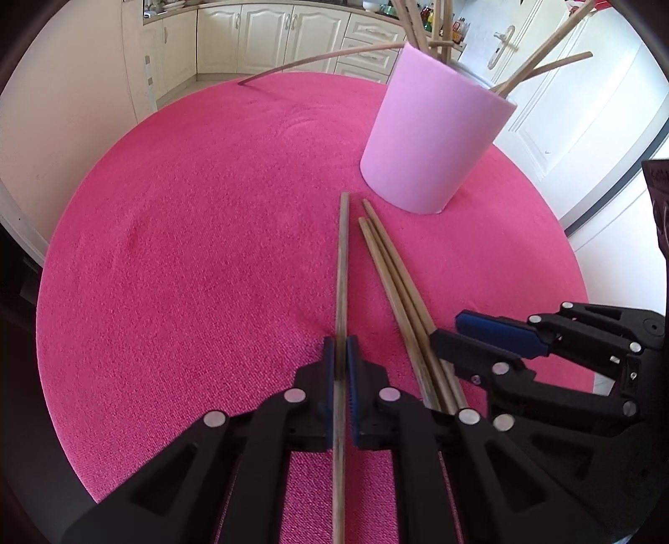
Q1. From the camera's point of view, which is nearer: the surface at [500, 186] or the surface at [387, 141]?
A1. surface at [387, 141]

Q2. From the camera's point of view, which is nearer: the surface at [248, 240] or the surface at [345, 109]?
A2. surface at [248, 240]

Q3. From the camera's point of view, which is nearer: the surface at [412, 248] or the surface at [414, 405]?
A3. surface at [414, 405]

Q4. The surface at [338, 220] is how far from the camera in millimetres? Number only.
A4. 167

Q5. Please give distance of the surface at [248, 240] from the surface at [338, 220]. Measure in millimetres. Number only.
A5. 60

